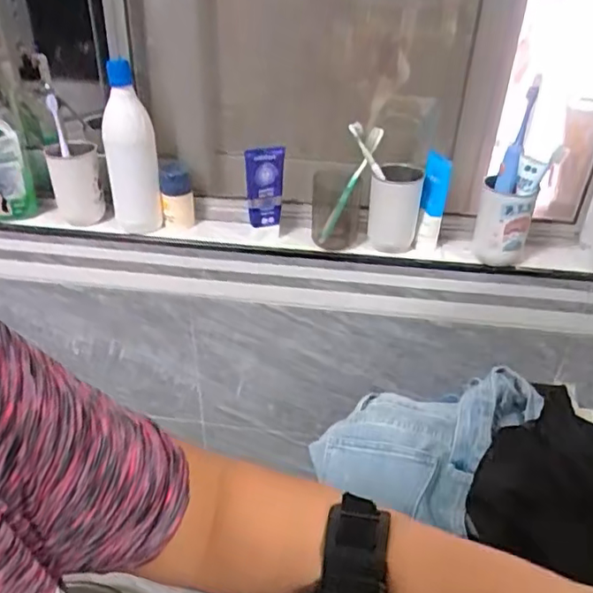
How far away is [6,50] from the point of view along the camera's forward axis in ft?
3.14

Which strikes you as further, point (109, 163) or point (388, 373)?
point (388, 373)

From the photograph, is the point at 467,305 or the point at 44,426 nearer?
the point at 44,426

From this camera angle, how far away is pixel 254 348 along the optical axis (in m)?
1.05

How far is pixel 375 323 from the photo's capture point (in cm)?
99.1

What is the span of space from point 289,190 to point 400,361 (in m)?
0.36

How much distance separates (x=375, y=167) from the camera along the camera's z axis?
0.91 metres

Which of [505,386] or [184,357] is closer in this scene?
[505,386]

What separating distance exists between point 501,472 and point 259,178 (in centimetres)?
54.6

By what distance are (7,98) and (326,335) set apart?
0.70m

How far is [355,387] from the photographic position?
3.493ft

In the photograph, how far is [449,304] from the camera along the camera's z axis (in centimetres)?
94.3

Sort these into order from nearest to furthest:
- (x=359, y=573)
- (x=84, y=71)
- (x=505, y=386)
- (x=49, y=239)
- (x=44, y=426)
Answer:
(x=44, y=426) < (x=359, y=573) < (x=505, y=386) < (x=84, y=71) < (x=49, y=239)

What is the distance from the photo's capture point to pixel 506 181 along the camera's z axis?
0.89 m

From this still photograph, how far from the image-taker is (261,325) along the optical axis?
3.316ft

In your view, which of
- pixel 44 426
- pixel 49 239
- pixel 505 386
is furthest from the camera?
pixel 49 239

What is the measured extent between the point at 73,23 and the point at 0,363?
0.77 m

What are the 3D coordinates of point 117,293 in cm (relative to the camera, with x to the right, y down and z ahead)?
(-31.6, -0.5, 101.5)

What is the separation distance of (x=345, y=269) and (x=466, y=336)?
238mm

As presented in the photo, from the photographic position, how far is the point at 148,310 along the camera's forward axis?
102.3 cm

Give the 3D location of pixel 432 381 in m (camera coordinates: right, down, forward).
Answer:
(0.243, 0.151, 1.025)

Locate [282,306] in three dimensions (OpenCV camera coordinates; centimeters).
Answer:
(-2.4, 1.7, 98.0)

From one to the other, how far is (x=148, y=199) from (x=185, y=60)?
0.22 meters
